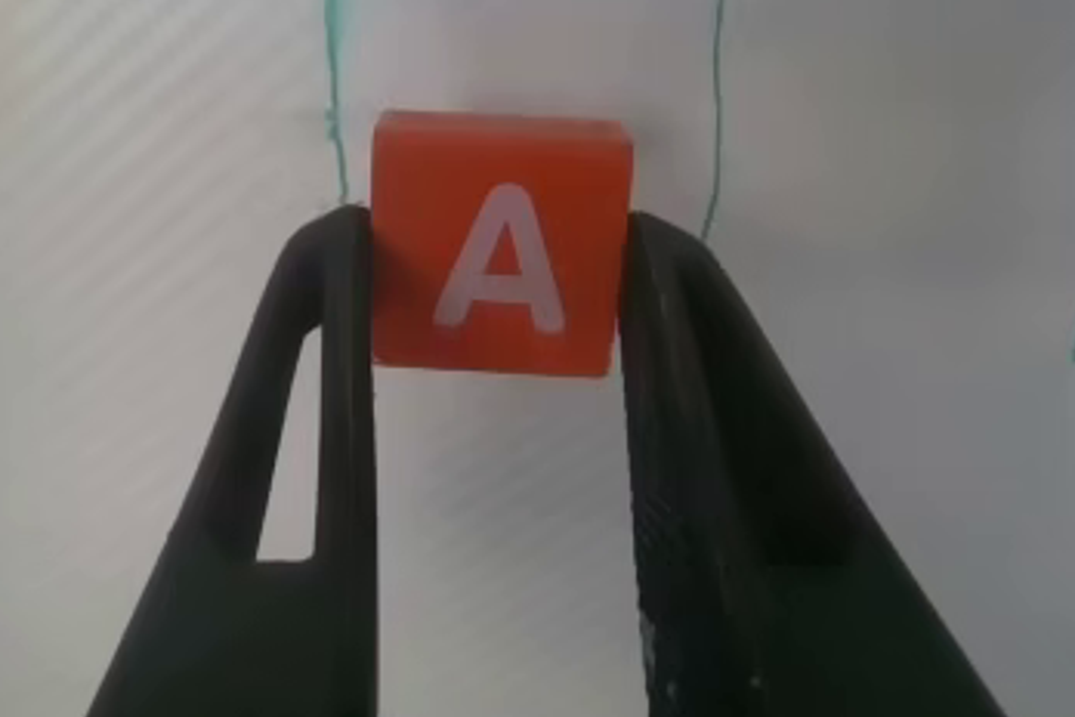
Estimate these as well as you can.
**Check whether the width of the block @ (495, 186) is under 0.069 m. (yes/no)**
yes

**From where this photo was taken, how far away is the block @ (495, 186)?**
It's about 11.5 cm away.

